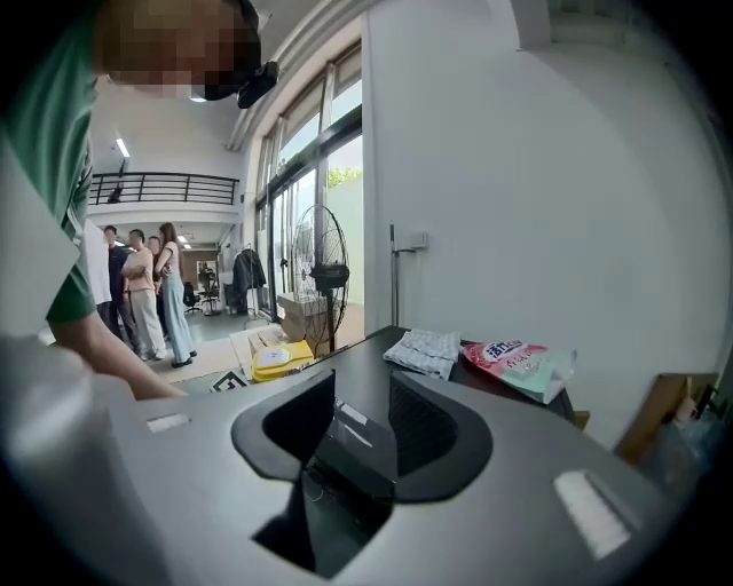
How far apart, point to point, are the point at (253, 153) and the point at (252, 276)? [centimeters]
268.7 centimeters
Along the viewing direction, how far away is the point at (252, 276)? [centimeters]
259.7 centimeters
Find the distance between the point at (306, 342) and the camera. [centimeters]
114.9 centimeters
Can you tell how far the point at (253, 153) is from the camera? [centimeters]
277.9 centimeters
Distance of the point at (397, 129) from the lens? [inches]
32.1 inches
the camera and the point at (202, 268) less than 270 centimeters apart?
no
